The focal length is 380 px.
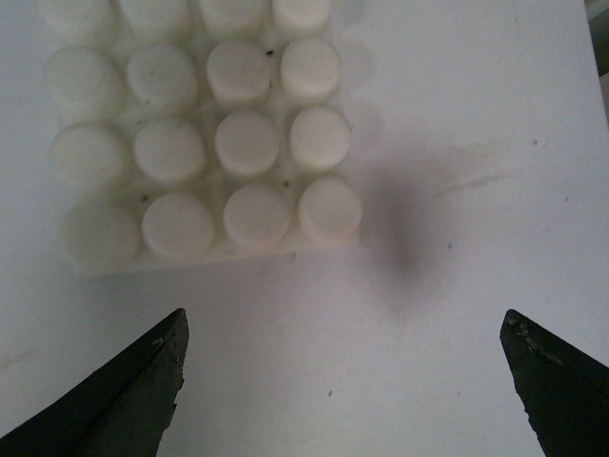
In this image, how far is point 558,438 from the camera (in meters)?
0.080

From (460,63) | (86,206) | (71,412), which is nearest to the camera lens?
(71,412)

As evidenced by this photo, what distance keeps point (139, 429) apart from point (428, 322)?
0.484 ft

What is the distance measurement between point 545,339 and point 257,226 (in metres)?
0.108

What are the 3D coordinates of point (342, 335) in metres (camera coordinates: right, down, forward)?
(0.018, 0.051, 0.182)

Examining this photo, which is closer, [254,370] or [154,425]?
[154,425]

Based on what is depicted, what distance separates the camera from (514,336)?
9.4cm

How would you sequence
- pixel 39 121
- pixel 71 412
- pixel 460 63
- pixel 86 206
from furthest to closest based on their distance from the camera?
1. pixel 460 63
2. pixel 39 121
3. pixel 86 206
4. pixel 71 412

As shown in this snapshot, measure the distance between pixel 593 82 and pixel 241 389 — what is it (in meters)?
0.254

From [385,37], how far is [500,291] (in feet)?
0.482

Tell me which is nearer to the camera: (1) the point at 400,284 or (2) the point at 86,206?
(2) the point at 86,206

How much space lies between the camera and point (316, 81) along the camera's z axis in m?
0.174

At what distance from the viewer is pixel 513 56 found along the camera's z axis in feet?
0.703

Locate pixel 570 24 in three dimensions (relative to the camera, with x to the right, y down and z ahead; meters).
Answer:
(0.155, -0.119, 0.222)

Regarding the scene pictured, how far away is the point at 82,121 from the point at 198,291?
88mm

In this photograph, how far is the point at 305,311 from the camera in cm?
18.1

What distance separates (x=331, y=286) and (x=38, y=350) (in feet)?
0.435

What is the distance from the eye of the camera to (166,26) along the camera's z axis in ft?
0.529

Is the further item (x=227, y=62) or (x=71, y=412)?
(x=227, y=62)

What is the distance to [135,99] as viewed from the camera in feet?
0.531

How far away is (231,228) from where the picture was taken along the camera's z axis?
0.519ft

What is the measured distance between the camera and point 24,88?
175 mm

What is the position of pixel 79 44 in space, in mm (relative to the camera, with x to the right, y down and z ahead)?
(-97, -79, 165)
